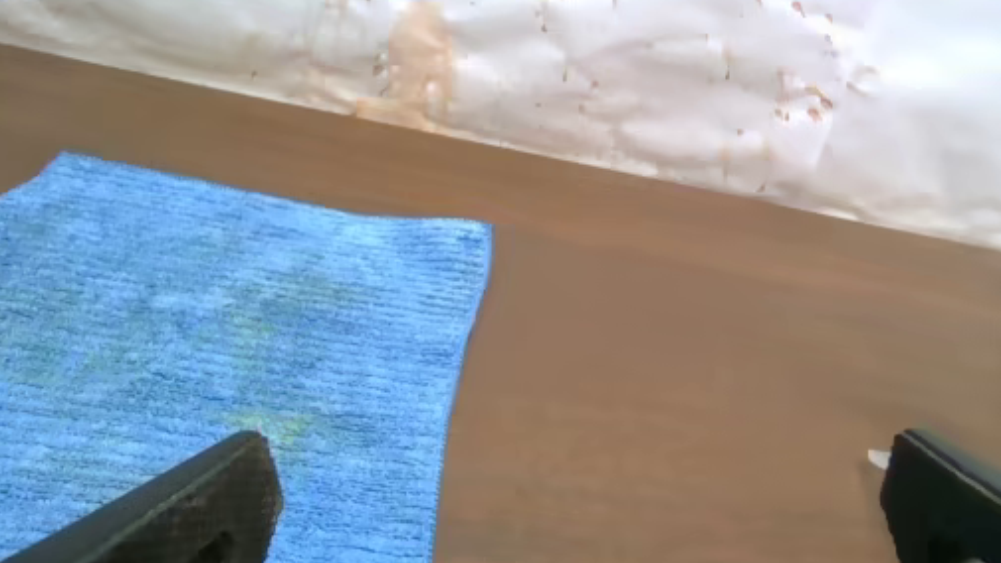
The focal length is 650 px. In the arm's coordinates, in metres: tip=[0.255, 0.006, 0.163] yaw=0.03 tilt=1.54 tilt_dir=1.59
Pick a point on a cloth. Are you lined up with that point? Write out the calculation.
Cloth: at (179, 310)
Spot straight below the gripper: below the image
Error right in the image ~ -0.184 m
Error up in the image ~ 0.196 m
Image right, in the arm's axes = (cos(yaw), sin(yaw)) = (cos(0.03), sin(0.03)) = (1.000, 0.030)
Image up, in the arm's axes = (-sin(yaw), cos(yaw)) = (-0.030, 1.000)
Move = error right * image right + error up * image up = -0.184 * (1.000, 0.030) + 0.196 * (-0.030, 1.000) = (-0.190, 0.190) m
Target = tip + move = (0.255, 0.006) + (-0.190, 0.190) = (0.065, 0.196) m
Distance to move = sqrt((-0.190)**2 + 0.190**2) = 0.269 m
Lined up (within 0.02 m)? 0.269 >= 0.02, so no
